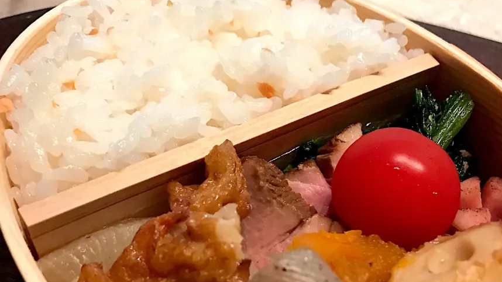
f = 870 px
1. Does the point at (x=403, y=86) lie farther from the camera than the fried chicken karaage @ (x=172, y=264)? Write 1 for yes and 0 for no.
1
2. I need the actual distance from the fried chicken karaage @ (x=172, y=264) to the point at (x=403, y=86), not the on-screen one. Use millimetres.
98
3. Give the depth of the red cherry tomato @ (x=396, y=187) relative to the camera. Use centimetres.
20.3
